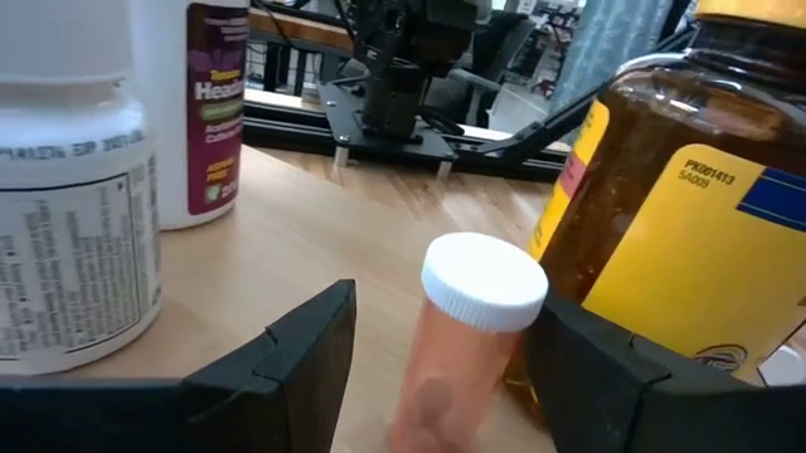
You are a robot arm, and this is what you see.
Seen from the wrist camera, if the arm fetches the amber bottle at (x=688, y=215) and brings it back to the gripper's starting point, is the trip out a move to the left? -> no
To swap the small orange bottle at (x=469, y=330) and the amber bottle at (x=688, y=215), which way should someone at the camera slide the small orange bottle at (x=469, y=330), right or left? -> right
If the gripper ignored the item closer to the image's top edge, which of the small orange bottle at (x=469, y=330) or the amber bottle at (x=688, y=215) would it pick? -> the small orange bottle
